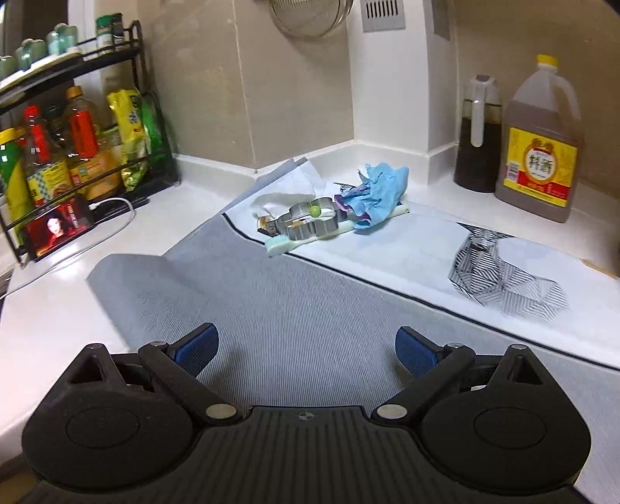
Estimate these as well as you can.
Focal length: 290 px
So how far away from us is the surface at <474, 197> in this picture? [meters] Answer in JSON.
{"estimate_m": 0.409}

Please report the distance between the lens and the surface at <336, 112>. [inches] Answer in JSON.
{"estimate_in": 17.6}

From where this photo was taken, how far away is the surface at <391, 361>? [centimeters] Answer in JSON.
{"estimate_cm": 18.2}

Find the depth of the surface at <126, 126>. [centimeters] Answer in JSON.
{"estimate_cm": 44.3}

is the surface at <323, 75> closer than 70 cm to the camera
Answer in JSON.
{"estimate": true}

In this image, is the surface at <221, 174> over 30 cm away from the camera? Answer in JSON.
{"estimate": true}

